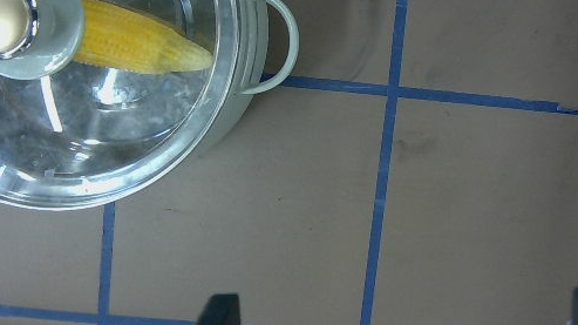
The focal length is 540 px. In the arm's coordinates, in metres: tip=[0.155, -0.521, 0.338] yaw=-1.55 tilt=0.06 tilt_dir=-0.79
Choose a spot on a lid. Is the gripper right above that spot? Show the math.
Lid: at (111, 124)
Going straight down, the gripper lands at: (361, 145)
Offset right in the picture ≈ -0.191 m
Offset up in the picture ≈ 0.030 m
Picture right, in the arm's axes = (cos(yaw), sin(yaw)) = (cos(-1.55), sin(-1.55)) = (0.021, -1.000)
Picture up, in the arm's axes = (-sin(yaw), cos(yaw)) = (1.000, 0.021)
Move = offset right · picture right + offset up · picture up = -0.191 · (0.021, -1.000) + 0.030 · (1.000, 0.021) = (0.026, 0.192) m
Goal = tip + move = (0.155, -0.521) + (0.026, 0.192) = (0.181, -0.329) m
Distance to move = √(0.026² + 0.192²) = 0.194 m
Lined up (within 0.02 m)? 0.194 ≥ 0.02, so no
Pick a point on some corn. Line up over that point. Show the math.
Corn: at (149, 42)
Going straight down, the gripper lands at: (361, 145)
Offset right in the picture ≈ -0.154 m
Offset up in the picture ≈ 0.090 m
Picture right, in the arm's axes = (cos(yaw), sin(yaw)) = (cos(-1.55), sin(-1.55)) = (0.021, -1.000)
Picture up, in the arm's axes = (-sin(yaw), cos(yaw)) = (1.000, 0.021)
Move = offset right · picture right + offset up · picture up = -0.154 · (0.021, -1.000) + 0.090 · (1.000, 0.021) = (0.087, 0.156) m
Goal = tip + move = (0.155, -0.521) + (0.087, 0.156) = (0.242, -0.365) m
Distance to move = √(0.087² + 0.156²) = 0.179 m
Lined up already (within 0.02 m)? 0.179 ≥ 0.02, so no
